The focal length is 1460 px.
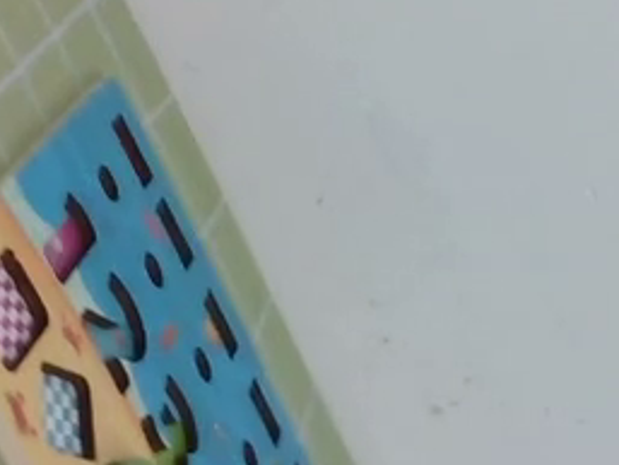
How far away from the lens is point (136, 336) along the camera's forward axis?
0.468 metres

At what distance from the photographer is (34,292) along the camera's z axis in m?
0.416

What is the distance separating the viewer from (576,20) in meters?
0.569

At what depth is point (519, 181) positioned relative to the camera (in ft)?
1.960

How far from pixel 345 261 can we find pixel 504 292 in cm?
6.9

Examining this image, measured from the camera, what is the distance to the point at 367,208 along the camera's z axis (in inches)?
24.20

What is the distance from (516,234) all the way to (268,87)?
0.390ft

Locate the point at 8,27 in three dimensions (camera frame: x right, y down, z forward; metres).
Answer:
(-0.093, -0.064, 0.475)

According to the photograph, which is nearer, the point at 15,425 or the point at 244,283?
the point at 15,425

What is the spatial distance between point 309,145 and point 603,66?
0.125 meters

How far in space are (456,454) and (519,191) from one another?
5.04 inches

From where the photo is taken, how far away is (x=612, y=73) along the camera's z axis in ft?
1.880

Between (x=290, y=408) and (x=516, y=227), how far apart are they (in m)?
0.120

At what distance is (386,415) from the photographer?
64.8cm

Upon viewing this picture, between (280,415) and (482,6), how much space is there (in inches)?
7.05

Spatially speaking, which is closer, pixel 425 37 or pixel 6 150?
pixel 6 150

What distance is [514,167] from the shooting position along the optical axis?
0.596m

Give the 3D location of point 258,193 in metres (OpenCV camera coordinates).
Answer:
(-0.021, -0.016, 0.617)

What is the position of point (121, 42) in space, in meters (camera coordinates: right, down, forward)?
(-0.070, -0.071, 0.562)

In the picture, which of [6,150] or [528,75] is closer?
[6,150]

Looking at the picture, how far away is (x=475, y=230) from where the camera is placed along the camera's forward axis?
24.00 inches
